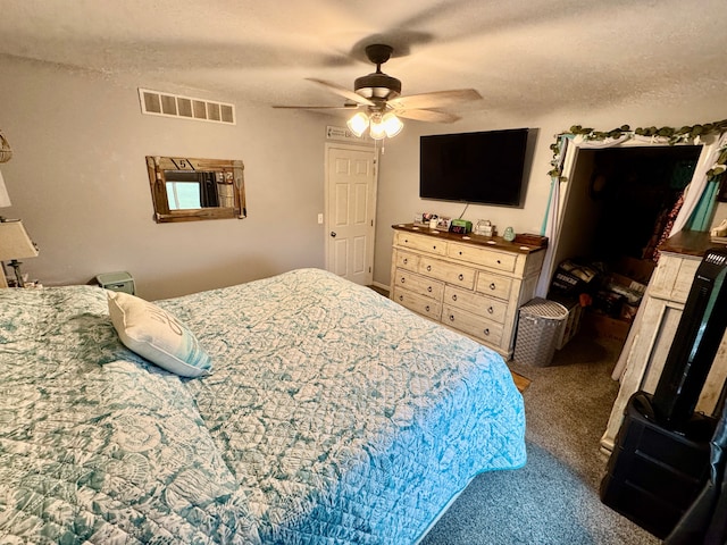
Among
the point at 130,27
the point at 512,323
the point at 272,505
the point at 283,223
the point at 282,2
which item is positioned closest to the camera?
the point at 272,505

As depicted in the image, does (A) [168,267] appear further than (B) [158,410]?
Yes

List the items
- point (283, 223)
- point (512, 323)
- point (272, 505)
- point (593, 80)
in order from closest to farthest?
point (272, 505)
point (593, 80)
point (512, 323)
point (283, 223)

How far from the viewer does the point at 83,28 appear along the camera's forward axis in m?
1.59

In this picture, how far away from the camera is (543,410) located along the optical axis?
2.38m

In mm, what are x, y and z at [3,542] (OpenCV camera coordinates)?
(-708, 532, 617)

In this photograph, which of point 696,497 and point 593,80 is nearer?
point 696,497

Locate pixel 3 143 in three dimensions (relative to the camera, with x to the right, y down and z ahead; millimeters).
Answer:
(-2320, -832, 2021)

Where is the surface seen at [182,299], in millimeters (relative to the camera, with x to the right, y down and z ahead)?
(-1248, 184, 2158)

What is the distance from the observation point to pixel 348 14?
4.38 feet

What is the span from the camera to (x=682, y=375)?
1.44 meters

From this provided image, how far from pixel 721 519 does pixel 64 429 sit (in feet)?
7.47

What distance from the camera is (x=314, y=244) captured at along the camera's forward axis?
4.07 m

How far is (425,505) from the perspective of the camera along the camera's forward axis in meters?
1.28

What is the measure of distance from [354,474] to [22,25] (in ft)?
8.59

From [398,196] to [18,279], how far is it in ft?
12.1

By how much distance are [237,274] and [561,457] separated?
3.26 metres

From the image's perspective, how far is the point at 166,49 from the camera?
71.9 inches

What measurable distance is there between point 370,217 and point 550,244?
2334 mm

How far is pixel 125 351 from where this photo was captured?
49.1 inches

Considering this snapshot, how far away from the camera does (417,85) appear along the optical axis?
2311mm

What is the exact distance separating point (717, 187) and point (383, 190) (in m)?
3.17

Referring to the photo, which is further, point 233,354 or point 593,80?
point 593,80
